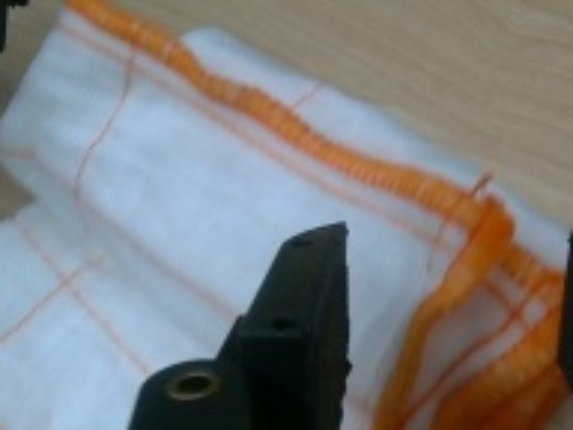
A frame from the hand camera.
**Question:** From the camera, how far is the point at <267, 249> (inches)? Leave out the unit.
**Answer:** 5.7

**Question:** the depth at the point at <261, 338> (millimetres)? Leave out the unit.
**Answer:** 73

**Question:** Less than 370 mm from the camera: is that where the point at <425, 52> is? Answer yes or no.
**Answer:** Yes

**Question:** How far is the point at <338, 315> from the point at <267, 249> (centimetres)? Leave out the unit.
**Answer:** 5.3

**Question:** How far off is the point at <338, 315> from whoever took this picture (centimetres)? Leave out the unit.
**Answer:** 9.4

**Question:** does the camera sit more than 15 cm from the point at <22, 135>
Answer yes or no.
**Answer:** Yes

